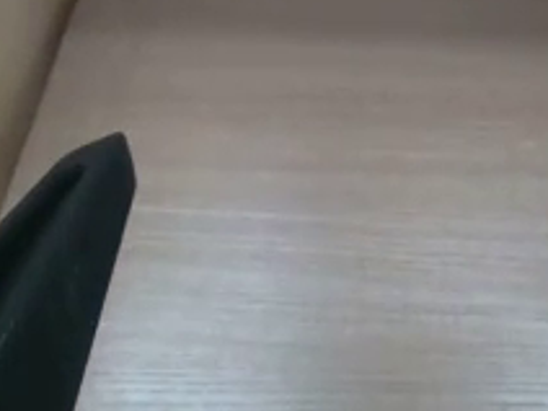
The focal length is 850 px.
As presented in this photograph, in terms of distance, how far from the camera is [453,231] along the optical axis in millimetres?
482

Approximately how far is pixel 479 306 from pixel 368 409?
82mm

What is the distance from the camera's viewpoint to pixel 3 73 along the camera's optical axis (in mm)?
551

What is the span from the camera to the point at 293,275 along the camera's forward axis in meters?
0.48

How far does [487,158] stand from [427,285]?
3.68 inches

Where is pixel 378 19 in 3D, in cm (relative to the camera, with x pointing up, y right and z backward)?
(12.5, 7.1, -57.7)

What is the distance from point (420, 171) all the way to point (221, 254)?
0.412 feet

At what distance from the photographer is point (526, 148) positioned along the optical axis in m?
0.51

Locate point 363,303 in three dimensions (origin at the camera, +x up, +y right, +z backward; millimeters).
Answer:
(-53, 49, -462)

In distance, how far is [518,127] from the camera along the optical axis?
0.52m

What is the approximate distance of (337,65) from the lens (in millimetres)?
558

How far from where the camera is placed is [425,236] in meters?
0.48

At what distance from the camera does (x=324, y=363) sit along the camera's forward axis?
0.45 metres

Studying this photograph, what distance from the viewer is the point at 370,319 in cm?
45.7

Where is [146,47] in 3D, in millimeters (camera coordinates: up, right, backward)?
(103, -82, -581)

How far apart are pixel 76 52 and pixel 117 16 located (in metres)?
0.04

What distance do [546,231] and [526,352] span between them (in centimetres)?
7.7
